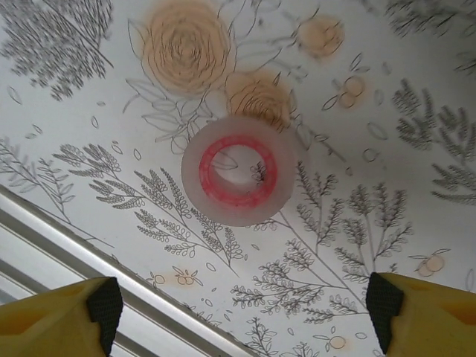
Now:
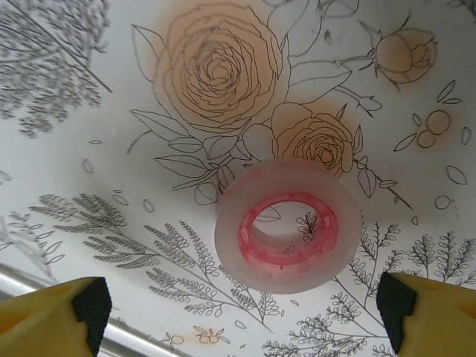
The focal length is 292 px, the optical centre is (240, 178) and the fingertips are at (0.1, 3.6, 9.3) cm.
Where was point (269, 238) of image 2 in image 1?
[228, 184]
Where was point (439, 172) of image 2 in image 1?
[362, 128]
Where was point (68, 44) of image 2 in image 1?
[86, 34]
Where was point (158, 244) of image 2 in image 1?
[144, 187]
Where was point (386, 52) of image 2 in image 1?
[305, 33]
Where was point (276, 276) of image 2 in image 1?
[233, 213]
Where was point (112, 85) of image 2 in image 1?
[114, 62]
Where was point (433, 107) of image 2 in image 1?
[347, 74]
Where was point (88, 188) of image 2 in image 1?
[95, 139]
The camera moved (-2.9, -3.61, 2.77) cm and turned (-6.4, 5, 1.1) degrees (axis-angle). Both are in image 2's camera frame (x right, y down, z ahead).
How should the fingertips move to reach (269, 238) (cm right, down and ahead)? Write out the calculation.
In image 1: (228, 184)
Lens distortion: small
Corrected for the turn = (228, 184) rotated by (6.4, -5, -1.1) degrees = (202, 152)
Shift in y = 152 − 238 = -86 px
Pixels from centre = 152 − 178 = -26 px
Depth = (focal length × move down − pixels from centre × move ahead) / shift = (292 × (-3.61) − (-26) × 2.77) / (-86) = (-1054.12 − (-72.02)) / (-86) = -982.1 / (-86) = 11.4 cm
Right of the camera = (x − centre x) × depth / focal length = (269 − 240) × 11.4 / 292 = 1.1 cm
Down from the camera = (y − centre y) × depth / focal length = (238 − 178) × 11.4 / 292 = 2.3 cm
Offset = (right, down, depth) − fingertips = (1.1, 2.3, 11.4) − (0.1, 3.6, 9.3) = (1.0, -1.3, 2.1) cm
Between the fingers? no
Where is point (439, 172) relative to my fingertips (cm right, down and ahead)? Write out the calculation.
In image 1: (362, 128)
Lens distortion: small
Corrected for the turn = (362, 128) rotated by (6.4, -5, -1.1) degrees = (334, 94)
Shift in x = 334 − 439 = -105 px
Pixels from centre = 334 − 240 = 94 px
Depth = (focal length × move right − pixels from centre × move ahead) / shift = (292 × (-2.9) − 94 × 2.77) / (-105) = (-846.8 − 260.38) / (-105) = -1107.18 / (-105) = 10.5 cm
Right of the camera ≈ 7.3 cm
Down from the camera ≈ -0.2 cm
Offset = (right, down, depth) − fingertips = (7.3, -0.2, 10.5) − (0.1, 3.6, 9.3) = (7.2, -3.8, 1.2) cm
Between the fingers? no
